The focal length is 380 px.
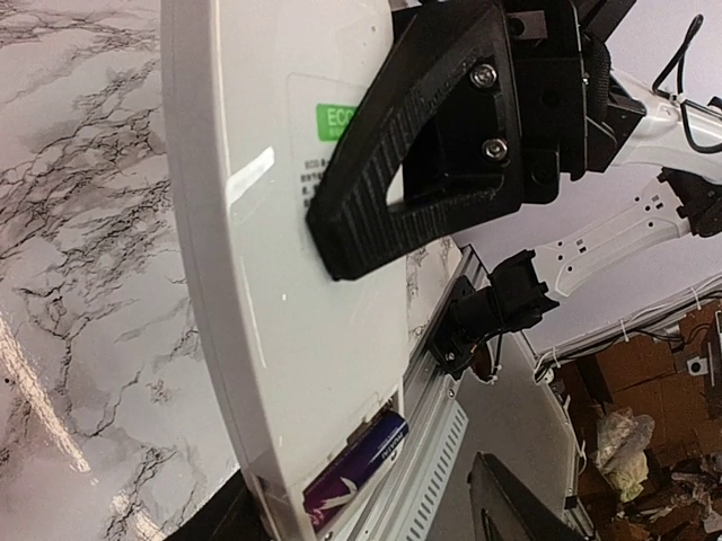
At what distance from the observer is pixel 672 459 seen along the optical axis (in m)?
1.891

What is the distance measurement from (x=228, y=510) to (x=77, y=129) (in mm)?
311

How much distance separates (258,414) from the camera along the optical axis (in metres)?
0.060

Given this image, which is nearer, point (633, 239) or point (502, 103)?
point (502, 103)

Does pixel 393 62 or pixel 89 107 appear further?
pixel 89 107

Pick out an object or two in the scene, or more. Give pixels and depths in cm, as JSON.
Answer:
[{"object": "remote", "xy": [282, 259], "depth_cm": 5.8}]

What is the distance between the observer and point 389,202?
0.252 ft

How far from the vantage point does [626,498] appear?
1.537 m

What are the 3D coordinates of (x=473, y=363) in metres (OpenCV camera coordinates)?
(0.148, 0.120, 0.514)

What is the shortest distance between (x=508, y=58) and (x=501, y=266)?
40.9 cm

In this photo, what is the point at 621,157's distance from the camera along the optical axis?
8.16 inches

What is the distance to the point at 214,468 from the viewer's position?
21.7cm

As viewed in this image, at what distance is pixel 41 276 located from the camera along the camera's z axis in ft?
0.587

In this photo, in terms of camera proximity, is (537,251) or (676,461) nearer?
(537,251)

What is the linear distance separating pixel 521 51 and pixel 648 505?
3430mm

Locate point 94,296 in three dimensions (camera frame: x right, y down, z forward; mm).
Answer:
(-178, 12, 204)

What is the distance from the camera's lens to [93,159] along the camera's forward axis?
0.765ft

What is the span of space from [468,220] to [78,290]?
236 millimetres
